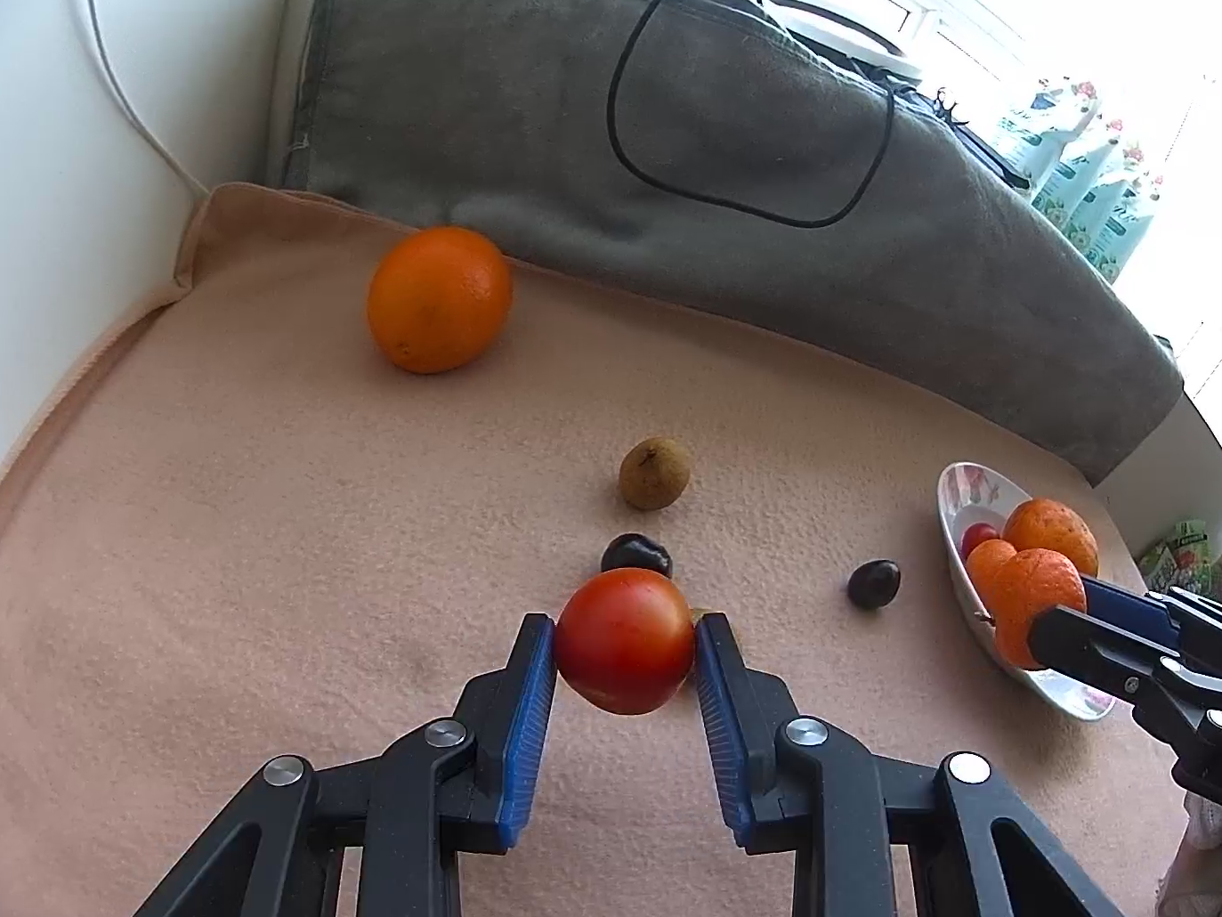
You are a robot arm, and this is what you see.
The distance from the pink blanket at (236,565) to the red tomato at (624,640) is 12.9 cm.
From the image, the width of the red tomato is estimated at 2.9 cm.
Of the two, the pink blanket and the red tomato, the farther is the pink blanket.
